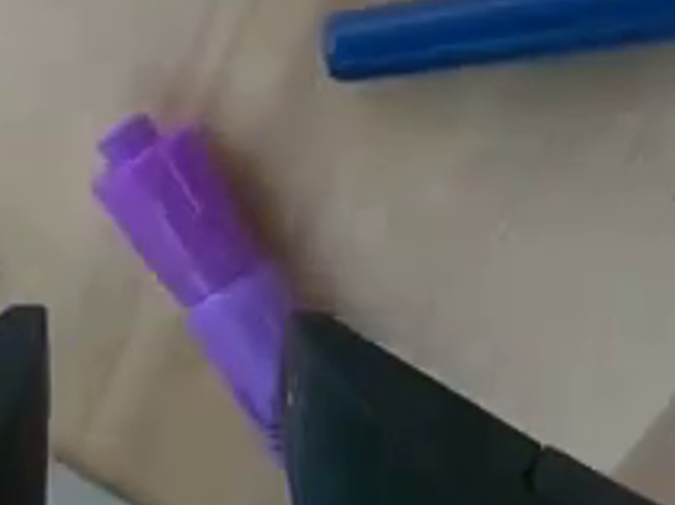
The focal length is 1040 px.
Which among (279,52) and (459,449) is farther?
(279,52)

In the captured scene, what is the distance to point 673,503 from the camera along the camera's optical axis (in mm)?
171

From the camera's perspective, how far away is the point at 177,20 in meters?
0.154

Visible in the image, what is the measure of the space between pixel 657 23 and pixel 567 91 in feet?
0.053

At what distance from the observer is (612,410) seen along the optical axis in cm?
16.7

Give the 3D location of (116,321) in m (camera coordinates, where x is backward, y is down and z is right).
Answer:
(-0.174, 0.012, -0.037)

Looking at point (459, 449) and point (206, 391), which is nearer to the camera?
point (459, 449)

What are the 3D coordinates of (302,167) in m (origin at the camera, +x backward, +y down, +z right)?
(-0.160, -0.013, -0.006)

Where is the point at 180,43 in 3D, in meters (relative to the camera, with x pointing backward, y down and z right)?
(-0.156, -0.032, -0.024)

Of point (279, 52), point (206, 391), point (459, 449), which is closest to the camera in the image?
point (459, 449)

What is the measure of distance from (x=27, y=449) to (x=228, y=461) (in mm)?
101

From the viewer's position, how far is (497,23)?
0.141 m

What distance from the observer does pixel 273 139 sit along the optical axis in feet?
0.523

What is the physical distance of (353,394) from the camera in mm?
89

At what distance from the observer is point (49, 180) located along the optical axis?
166 millimetres

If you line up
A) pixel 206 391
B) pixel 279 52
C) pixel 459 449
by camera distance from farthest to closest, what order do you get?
pixel 206 391, pixel 279 52, pixel 459 449

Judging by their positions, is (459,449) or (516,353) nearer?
(459,449)

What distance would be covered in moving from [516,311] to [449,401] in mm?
77

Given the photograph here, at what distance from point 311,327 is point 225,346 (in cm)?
5.9

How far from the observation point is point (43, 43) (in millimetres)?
158

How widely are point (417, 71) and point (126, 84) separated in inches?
1.76

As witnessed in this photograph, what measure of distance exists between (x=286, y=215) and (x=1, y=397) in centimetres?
8.8

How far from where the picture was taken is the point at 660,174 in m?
0.154
